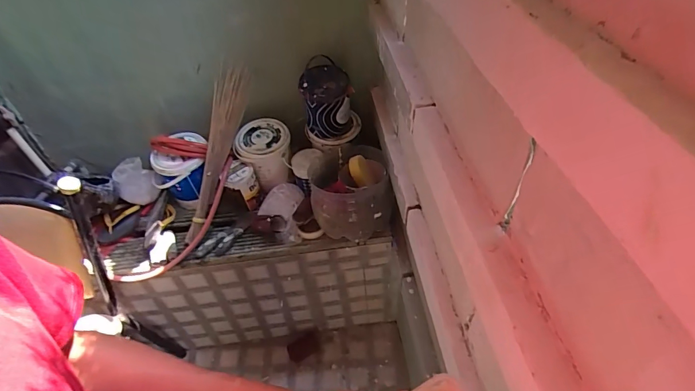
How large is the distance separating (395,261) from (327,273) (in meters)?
0.23

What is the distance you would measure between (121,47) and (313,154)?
2.240 feet

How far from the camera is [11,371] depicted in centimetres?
21.2

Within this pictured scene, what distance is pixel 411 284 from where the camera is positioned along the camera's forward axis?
3.571ft

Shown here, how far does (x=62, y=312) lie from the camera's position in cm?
33.7

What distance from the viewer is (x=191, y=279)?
48.22 inches

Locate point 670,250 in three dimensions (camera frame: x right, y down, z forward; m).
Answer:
(0.177, 0.030, 0.215)

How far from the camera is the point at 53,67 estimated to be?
45.76 inches

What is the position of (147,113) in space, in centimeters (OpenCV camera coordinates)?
(-65.2, -26.9, 128.4)

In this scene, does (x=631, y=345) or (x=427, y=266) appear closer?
(x=631, y=345)

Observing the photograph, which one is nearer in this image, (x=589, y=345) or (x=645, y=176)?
(x=645, y=176)

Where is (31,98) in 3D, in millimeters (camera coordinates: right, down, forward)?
(-952, -293, 1187)

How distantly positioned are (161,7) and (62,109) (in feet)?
1.47

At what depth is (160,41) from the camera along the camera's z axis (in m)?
1.21

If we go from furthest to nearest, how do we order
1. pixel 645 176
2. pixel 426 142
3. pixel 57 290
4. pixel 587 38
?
pixel 426 142 > pixel 57 290 > pixel 587 38 > pixel 645 176

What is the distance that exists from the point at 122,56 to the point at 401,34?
88.6 cm

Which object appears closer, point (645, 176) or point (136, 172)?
point (645, 176)

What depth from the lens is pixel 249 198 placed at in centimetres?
127.3

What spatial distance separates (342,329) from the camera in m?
1.55

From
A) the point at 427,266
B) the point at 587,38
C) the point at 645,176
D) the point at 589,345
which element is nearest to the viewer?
the point at 645,176

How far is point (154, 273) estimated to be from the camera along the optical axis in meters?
1.17

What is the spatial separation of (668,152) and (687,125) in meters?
0.03

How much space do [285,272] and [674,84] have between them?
3.729 ft
